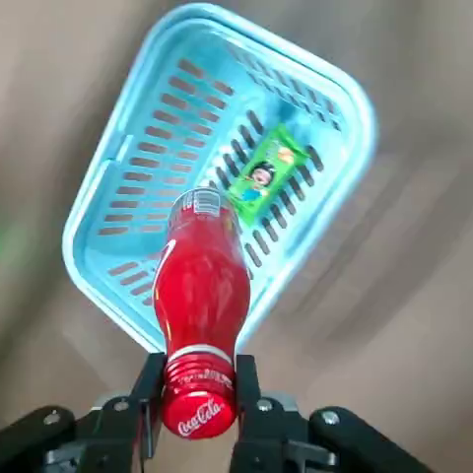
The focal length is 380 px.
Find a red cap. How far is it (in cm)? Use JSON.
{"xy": [199, 394], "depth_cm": 12.9}
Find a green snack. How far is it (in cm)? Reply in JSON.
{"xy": [265, 174], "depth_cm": 47.7}
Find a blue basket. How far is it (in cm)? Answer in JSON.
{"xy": [215, 79], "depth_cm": 44.1}
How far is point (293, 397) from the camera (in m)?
0.538
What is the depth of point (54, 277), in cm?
70.4
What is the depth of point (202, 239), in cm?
20.1
